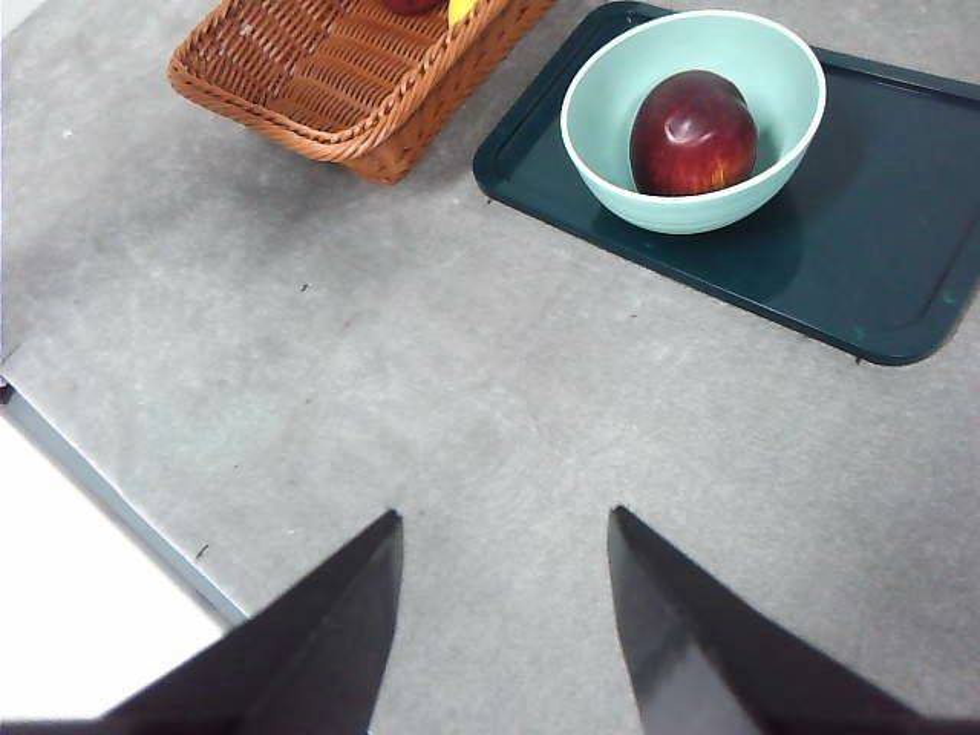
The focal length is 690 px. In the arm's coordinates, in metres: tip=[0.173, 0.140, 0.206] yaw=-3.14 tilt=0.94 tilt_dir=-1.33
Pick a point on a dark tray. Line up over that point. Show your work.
Dark tray: at (858, 259)
Going straight down, the gripper lands at: (640, 667)
Error right in the picture ≈ 0.118 m
Error up in the picture ≈ 0.174 m
Picture right, in the arm's axes = (cos(yaw), sin(yaw)) = (cos(-3.14), sin(-3.14)) = (-1.000, -0.002)
Picture up, in the arm's axes = (-sin(yaw), cos(yaw)) = (0.002, -1.000)
Move = error right * picture right + error up * picture up = 0.118 * (-1.000, -0.002) + 0.174 * (0.002, -1.000) = (-0.118, -0.174) m
Goal = tip + move = (0.173, 0.140) + (-0.118, -0.174) = (0.055, -0.034) m
Distance to move = sqrt((-0.118)^2 + (-0.174)^2) = 0.210 m
Lined up to begin with (within 0.02 m)? 0.210 >= 0.02, so no
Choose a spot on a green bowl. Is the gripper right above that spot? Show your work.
Green bowl: at (601, 158)
Going straight down, the gripper lands at: (640, 667)
Error right in the picture ≈ 0.006 m (measured parallel to the ground, though from here the point appears left of the landing spot)
Error up in the picture ≈ 0.241 m
Picture right, in the arm's axes = (cos(yaw), sin(yaw)) = (cos(-3.14), sin(-3.14)) = (-1.000, -0.002)
Picture up, in the arm's axes = (-sin(yaw), cos(yaw)) = (0.002, -1.000)
Move = error right * picture right + error up * picture up = 0.006 * (-1.000, -0.002) + 0.241 * (0.002, -1.000) = (-0.006, -0.241) m
Goal = tip + move = (0.173, 0.140) + (-0.006, -0.241) = (0.167, -0.101) m
Distance to move = sqrt((-0.006)^2 + (-0.241)^2) = 0.241 m
Lined up (within 0.02 m)? 0.241 >= 0.02, so no
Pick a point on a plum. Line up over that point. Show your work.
Plum: at (692, 133)
Going straight down, the gripper lands at: (640, 667)
Error right in the picture ≈ 0.051 m
Error up in the picture ≈ 0.216 m
Picture right, in the arm's axes = (cos(yaw), sin(yaw)) = (cos(-3.14), sin(-3.14)) = (-1.000, -0.002)
Picture up, in the arm's axes = (-sin(yaw), cos(yaw)) = (0.002, -1.000)
Move = error right * picture right + error up * picture up = 0.051 * (-1.000, -0.002) + 0.216 * (0.002, -1.000) = (-0.051, -0.216) m
Goal = tip + move = (0.173, 0.140) + (-0.051, -0.216) = (0.122, -0.076) m
Distance to move = sqrt((-0.051)^2 + (-0.216)^2) = 0.222 m
Lined up to begin with (within 0.02 m)? 0.222 >= 0.02, so no
